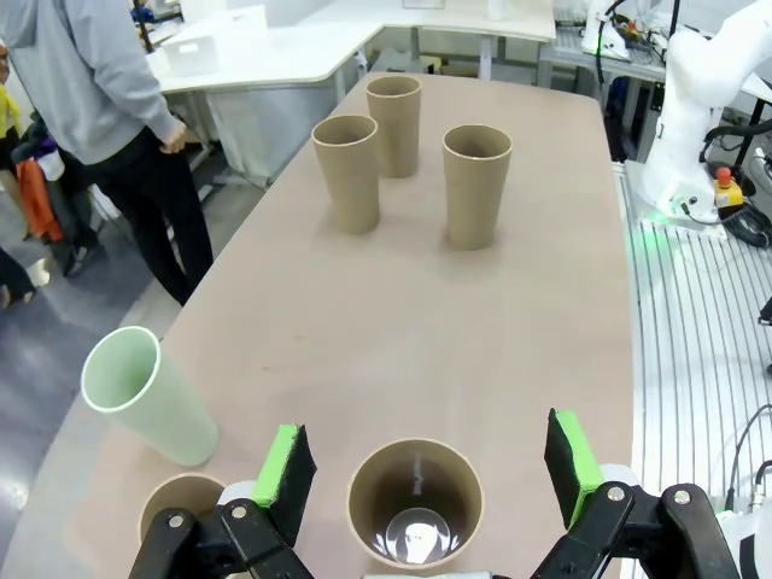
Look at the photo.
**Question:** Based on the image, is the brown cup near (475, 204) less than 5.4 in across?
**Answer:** Yes.

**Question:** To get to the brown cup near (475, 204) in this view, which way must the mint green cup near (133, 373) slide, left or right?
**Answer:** right

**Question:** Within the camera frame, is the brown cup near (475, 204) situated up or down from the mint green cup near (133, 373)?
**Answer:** up

